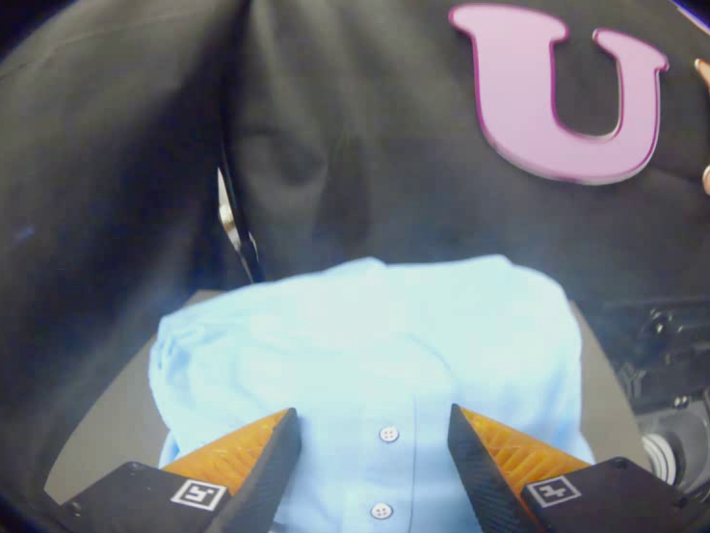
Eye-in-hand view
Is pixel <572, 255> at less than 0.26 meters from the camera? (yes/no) No.
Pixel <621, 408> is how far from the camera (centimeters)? Roughly 13.5 centimeters.
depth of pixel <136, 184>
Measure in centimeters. Roughly 30.4 centimeters.
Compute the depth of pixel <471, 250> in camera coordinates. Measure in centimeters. Roughly 48.1 centimeters.
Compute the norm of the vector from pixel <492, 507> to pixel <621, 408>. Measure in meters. Roughly 0.158 meters.
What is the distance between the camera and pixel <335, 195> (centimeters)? Roughly 48.6 centimeters.
